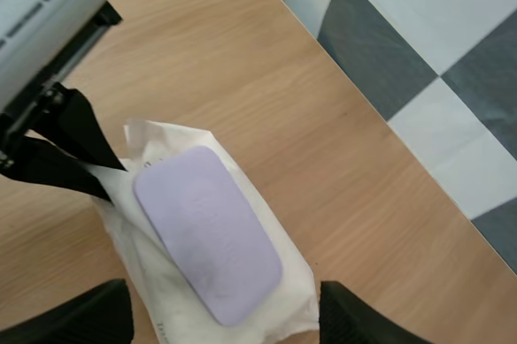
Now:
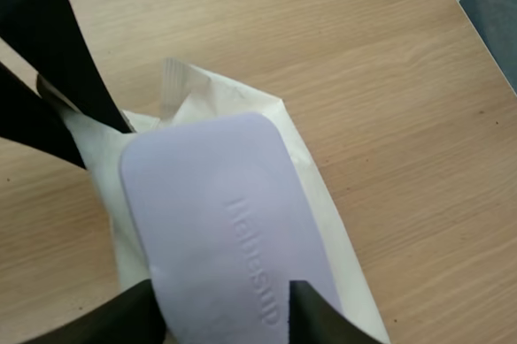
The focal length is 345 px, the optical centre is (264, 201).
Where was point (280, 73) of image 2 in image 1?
[200, 110]
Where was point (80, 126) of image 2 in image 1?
[101, 172]
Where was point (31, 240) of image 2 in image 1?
[43, 267]
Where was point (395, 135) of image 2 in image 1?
[290, 140]
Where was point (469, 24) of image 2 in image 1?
[325, 53]
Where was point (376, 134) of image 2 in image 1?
[277, 141]
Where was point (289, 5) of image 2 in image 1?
[195, 59]
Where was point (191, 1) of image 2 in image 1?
[121, 67]
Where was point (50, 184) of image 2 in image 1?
[46, 223]
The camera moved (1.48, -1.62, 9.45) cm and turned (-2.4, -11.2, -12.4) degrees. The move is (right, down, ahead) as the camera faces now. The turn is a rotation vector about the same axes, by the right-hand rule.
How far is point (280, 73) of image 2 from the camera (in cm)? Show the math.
Match in image 1: (200, 110)
Lens distortion: small
With the camera's turn undone = (200, 110) rotated by (2.4, 11.2, 12.4) degrees = (290, 91)
Shift in y = 91 - 73 = 18 px
Pixels from centre = 91 - 201 = -110 px
Depth = (focal length · move down - pixels from centre · move ahead) / shift = (345 · (-1.62) - (-110) · 9.45) / 18 = (-558.9 - (-1039.5)) / 18 = 480.6 / 18 = 26.7 cm
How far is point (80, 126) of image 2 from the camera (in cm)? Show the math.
Match in image 1: (101, 172)
Lens distortion: small
With the camera's turn undone = (101, 172) rotated by (2.4, 11.2, 12.4) degrees = (187, 135)
Shift in x = 187 - 80 = 107 px
Pixels from centre = 187 - 264 = -77 px
Depth = (focal length · move right - pixels from centre · move ahead) / shift = (345 · 1.48 - (-77) · 9.45) / 107 = (510.6 - (-727.65)) / 107 = 1238.25 / 107 = 11.6 cm
